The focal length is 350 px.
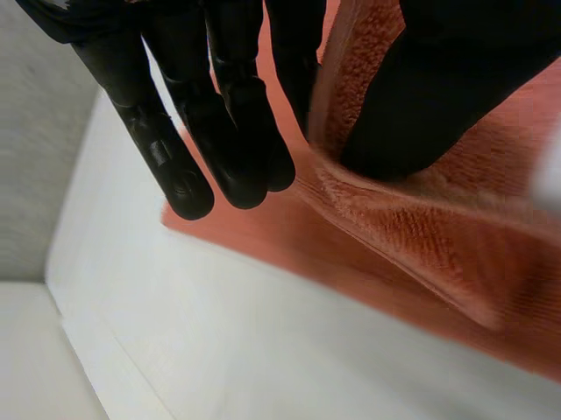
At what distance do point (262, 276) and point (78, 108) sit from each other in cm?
54.8

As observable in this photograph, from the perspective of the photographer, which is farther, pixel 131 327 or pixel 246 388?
pixel 131 327

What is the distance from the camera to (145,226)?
381mm

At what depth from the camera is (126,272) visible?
0.392 meters

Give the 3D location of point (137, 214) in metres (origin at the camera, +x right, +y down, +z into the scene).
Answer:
(-0.169, 0.002, 0.403)

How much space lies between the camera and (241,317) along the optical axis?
0.838ft

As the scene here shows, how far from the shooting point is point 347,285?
20.7 centimetres

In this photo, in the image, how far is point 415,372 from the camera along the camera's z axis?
0.175 metres

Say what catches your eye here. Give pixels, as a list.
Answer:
- orange towel (412, 220)

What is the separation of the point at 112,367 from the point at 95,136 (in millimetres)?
389

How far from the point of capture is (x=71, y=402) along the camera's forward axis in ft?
1.192

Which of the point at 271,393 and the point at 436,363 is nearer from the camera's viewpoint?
the point at 436,363

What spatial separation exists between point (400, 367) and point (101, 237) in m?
0.424

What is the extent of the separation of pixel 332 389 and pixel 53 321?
477mm

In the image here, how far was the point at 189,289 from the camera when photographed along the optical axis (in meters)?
0.304

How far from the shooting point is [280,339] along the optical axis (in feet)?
0.752

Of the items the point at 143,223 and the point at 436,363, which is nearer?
the point at 436,363

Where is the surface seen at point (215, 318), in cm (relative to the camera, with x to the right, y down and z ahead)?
(-5.3, 8.4, 27.4)
